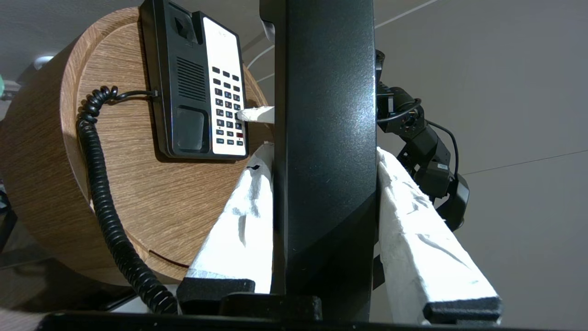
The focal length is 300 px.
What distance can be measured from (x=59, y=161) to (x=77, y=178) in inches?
0.99

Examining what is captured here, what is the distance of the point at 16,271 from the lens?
2.174 ft

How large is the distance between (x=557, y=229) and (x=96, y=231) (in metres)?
1.034

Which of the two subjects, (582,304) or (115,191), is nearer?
(115,191)

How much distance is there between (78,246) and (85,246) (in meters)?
0.012

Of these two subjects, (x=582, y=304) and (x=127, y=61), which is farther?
(x=582, y=304)

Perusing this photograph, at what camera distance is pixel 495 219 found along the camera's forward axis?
84.6 centimetres

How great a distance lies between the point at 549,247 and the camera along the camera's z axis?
2.610 feet

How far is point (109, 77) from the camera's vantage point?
34.1cm

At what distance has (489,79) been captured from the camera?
2.658 ft

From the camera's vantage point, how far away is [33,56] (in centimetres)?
56.6

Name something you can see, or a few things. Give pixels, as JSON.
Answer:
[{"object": "phone handset", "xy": [326, 138]}]

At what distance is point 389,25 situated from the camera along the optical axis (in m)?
0.909

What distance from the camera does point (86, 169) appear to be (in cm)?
29.1

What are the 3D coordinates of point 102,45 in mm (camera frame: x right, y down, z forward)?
(-229, -152, 342)

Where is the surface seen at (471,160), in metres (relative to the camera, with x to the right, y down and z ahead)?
(0.516, -0.038, 0.855)

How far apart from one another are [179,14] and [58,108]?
19.6 centimetres

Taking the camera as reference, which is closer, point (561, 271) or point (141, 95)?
point (141, 95)
